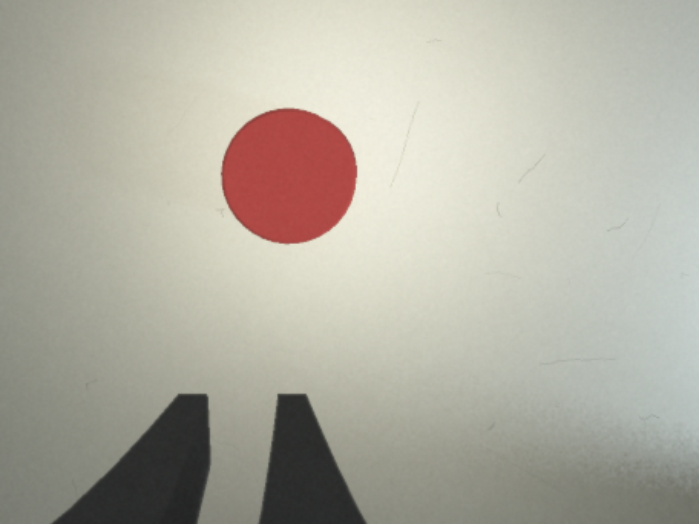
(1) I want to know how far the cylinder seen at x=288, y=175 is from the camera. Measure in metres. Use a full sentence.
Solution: The range from the camera to the cylinder seen at x=288, y=175 is 0.245m.
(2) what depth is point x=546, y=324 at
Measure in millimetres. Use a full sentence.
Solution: The camera sees point x=546, y=324 at a depth of 294mm.
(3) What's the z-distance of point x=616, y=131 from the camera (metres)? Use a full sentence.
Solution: From the lens, point x=616, y=131 is about 0.285m away.
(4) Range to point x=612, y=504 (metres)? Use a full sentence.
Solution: In camera coordinates, point x=612, y=504 has a depth of 0.303m.
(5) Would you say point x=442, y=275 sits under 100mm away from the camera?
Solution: no
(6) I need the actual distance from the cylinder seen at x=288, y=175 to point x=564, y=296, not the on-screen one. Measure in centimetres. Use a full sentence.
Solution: The real-world distance between the cylinder seen at x=288, y=175 and point x=564, y=296 is approximately 10.8cm.
